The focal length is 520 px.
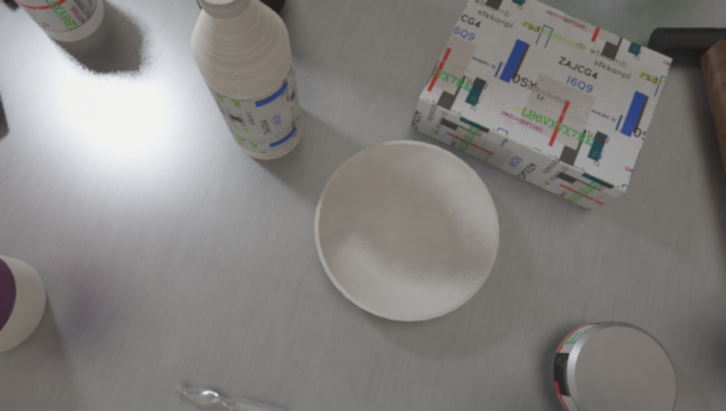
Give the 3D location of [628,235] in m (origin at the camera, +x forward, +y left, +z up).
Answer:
(0.456, -0.233, -0.026)

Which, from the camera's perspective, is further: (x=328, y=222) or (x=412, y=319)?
(x=328, y=222)

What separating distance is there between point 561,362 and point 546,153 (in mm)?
164

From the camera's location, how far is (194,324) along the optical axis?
1.379 ft

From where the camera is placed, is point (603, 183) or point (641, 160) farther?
point (641, 160)

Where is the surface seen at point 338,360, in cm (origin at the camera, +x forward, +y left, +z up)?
(41.8, 2.0, -12.4)

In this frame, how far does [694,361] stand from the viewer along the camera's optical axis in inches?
16.90

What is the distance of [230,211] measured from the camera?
0.45 meters

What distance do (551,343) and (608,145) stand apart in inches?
6.58

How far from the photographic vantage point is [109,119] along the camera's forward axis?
46.4 cm

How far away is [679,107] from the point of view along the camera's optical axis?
1.613 ft

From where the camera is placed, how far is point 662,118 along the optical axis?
19.20 inches

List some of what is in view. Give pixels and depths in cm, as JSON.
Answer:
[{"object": "box", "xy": [544, 98], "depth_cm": 42.4}, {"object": "can", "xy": [614, 370], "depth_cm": 39.1}, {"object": "bowl", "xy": [407, 230], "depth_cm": 44.4}]

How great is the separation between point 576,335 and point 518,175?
142 millimetres

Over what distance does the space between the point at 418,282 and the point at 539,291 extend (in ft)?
0.34

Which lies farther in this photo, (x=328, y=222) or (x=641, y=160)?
(x=641, y=160)

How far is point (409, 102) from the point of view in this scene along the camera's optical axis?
0.48 meters

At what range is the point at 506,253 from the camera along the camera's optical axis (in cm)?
44.7
